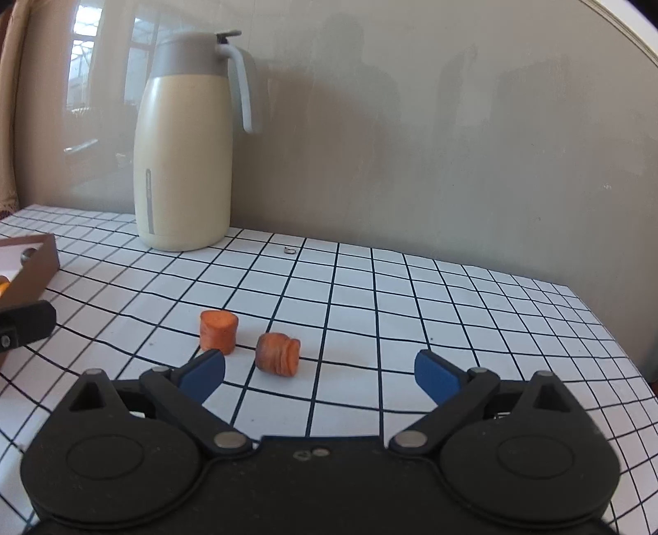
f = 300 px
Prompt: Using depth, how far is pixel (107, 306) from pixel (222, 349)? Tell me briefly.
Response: About 137 millimeters.

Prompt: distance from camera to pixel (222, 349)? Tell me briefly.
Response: 220 millimeters.

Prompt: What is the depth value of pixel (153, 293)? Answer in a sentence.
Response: Its depth is about 277 millimeters.

